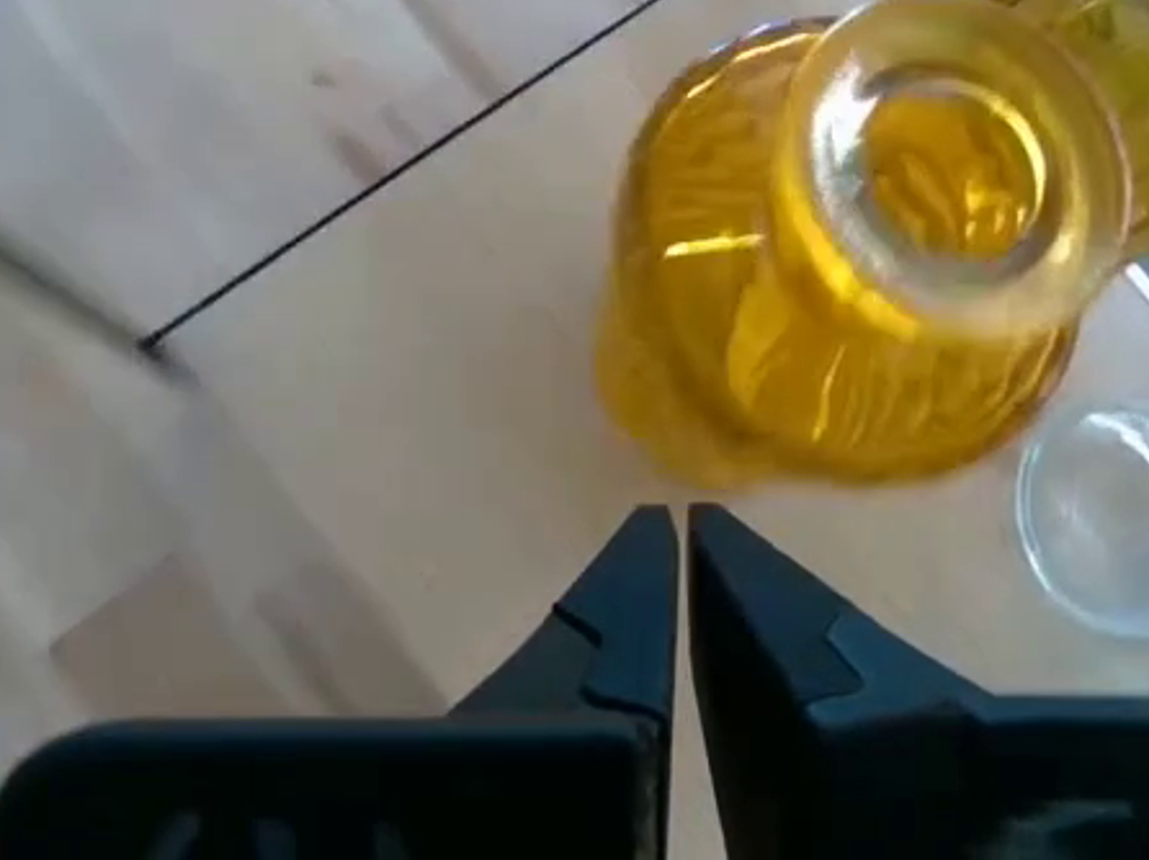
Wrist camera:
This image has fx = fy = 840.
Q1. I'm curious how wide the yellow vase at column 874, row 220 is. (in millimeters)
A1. 65

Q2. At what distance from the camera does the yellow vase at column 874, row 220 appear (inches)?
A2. 3.8

